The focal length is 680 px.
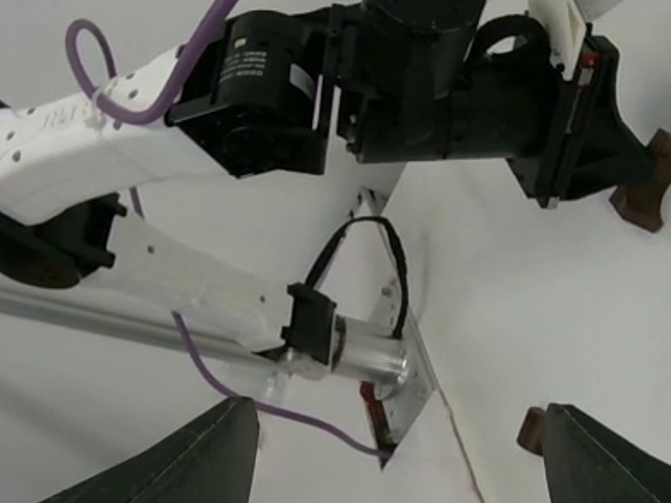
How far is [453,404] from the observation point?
63.5 cm

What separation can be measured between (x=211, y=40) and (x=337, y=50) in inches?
3.15

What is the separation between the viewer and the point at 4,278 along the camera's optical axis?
0.963 meters

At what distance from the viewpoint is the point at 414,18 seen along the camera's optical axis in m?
0.307

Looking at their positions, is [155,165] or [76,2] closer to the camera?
[155,165]

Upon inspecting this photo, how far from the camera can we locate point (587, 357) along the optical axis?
48.2 cm

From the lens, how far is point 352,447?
789 millimetres

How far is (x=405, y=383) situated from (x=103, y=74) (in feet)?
1.732

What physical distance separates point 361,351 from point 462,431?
0.517ft

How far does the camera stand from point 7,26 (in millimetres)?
872

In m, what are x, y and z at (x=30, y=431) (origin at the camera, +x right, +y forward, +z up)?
(-0.541, 1.230, -0.323)

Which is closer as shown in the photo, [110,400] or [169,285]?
[169,285]

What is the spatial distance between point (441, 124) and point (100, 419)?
105.5cm

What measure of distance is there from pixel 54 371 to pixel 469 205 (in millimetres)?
803

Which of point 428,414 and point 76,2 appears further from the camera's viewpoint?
point 76,2

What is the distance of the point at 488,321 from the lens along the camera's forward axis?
2.036ft

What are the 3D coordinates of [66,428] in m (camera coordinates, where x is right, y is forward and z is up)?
(-0.481, 1.237, -0.319)

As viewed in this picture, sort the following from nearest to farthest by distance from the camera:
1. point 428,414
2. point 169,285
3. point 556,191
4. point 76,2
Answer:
point 556,191
point 169,285
point 428,414
point 76,2

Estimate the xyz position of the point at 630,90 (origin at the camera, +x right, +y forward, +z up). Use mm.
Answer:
(233, 524, 127)

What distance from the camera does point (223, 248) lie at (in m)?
1.080

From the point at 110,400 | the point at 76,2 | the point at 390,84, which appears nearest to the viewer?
the point at 390,84

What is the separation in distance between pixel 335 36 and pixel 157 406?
1.022m

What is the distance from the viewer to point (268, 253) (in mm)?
1090
